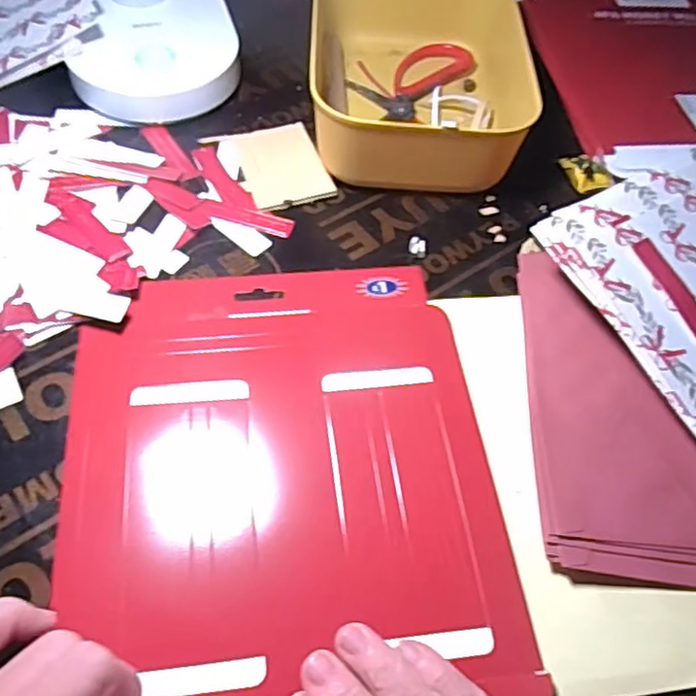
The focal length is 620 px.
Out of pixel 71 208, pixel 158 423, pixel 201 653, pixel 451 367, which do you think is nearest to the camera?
pixel 201 653

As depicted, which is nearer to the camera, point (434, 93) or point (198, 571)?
point (198, 571)

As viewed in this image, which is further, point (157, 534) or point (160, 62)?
point (160, 62)

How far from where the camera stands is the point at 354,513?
0.953ft

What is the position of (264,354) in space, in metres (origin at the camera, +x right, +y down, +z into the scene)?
(-0.045, 0.004, 0.336)

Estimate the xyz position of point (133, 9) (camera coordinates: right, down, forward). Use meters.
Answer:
(-0.155, -0.244, 0.466)

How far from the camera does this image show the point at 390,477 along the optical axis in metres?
0.300

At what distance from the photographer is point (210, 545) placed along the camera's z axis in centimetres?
27.8

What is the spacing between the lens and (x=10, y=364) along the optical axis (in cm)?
32.1

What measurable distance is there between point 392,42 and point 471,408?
13.02 inches

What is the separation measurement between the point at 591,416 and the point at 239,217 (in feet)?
0.774

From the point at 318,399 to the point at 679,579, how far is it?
0.623 ft

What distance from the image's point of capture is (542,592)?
0.900 ft

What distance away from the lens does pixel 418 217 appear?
407 mm

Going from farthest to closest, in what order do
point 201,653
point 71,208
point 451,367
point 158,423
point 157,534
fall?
point 71,208 > point 451,367 > point 158,423 > point 157,534 > point 201,653

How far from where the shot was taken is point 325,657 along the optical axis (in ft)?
0.803

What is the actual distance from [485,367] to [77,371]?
0.217 m

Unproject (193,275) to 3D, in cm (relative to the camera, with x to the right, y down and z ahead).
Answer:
(-9.0, -4.2, 36.6)

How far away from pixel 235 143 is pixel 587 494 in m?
0.316

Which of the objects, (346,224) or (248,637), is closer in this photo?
(248,637)

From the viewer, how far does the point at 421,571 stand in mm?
276

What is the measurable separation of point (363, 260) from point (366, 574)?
18.9 cm

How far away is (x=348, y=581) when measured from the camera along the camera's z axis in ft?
0.897
